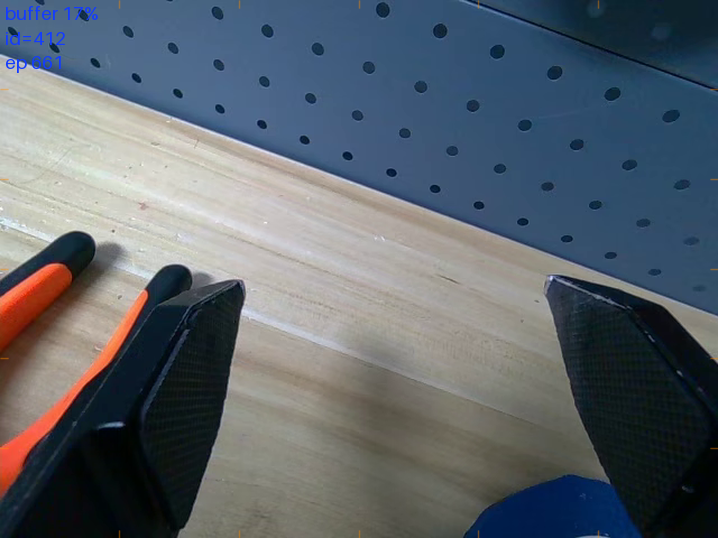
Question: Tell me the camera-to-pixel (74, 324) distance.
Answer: Roughly 6.4 in.

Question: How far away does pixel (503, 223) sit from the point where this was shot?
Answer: Roughly 9.7 in.

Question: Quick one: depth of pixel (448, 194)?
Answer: Roughly 9.6 in.

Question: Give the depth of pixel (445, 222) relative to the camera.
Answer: Roughly 9.1 in.

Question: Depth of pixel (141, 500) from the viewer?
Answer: Roughly 2.5 in.

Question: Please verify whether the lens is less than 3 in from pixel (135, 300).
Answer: No.

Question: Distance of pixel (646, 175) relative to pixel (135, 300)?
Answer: Roughly 9.0 in.

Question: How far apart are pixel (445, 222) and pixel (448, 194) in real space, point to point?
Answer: Roughly 0.8 in.

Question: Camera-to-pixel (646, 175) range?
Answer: Roughly 7.9 in.

